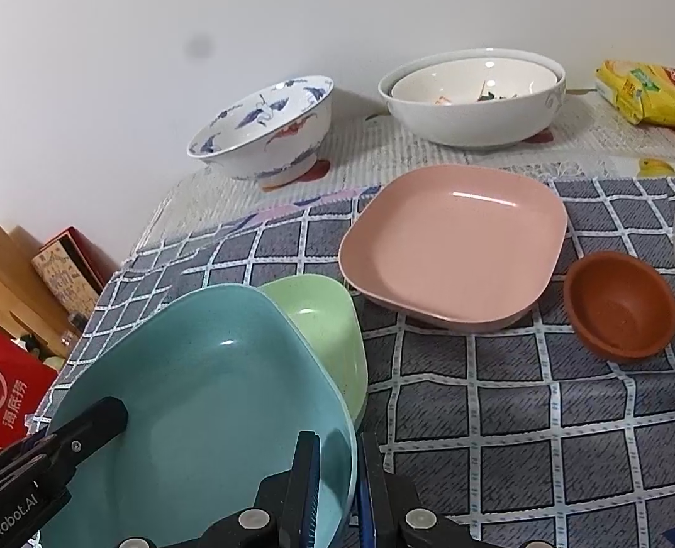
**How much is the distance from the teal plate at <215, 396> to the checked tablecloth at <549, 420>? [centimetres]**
16.0 centimetres.

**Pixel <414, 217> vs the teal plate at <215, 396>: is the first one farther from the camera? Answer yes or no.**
Yes.

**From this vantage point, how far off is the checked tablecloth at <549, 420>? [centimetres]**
15.9 centimetres.

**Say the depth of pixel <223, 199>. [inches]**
18.3 inches.

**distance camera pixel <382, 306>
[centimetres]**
25.1 centimetres.

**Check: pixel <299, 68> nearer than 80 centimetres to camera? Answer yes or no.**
Yes.

